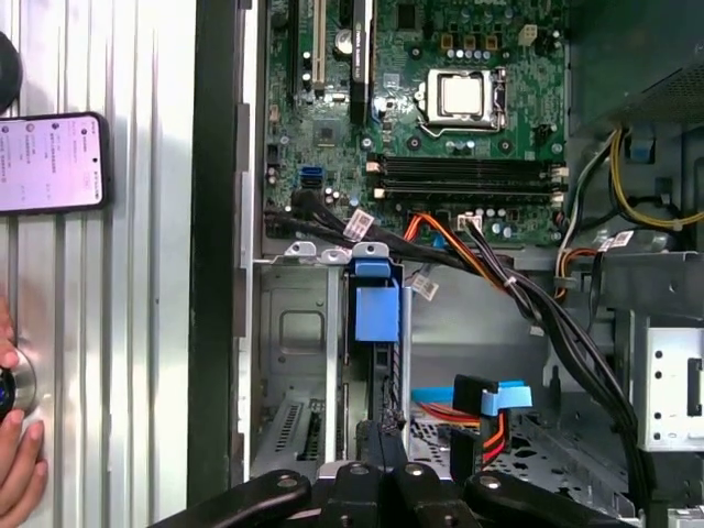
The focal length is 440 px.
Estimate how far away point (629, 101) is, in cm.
29.3
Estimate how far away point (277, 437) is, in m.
0.280
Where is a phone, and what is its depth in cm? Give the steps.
Location: (55, 156)
Edge pixels: (52, 114), (56, 212)
Span in the image = sqrt((56 - 52)^2 + (212 - 114)^2) = 98 px
True span: about 8.0 cm
Depth = focal length * true span / span in the image = 440 * 8.0 / 98 = 35.9 cm
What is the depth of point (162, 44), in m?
0.368
